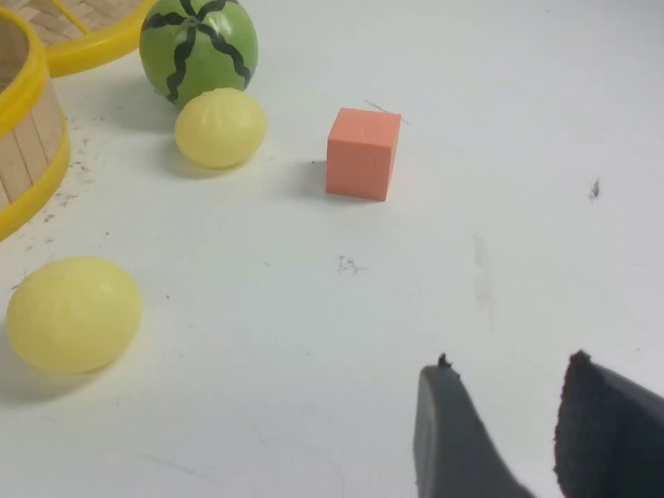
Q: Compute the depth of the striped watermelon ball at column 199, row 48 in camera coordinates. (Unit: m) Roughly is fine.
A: About 0.37 metres
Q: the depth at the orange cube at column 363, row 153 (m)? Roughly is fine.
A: About 0.33 metres
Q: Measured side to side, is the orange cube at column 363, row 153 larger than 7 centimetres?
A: No
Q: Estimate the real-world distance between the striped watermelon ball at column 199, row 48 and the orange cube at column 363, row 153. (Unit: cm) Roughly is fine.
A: About 12 centimetres
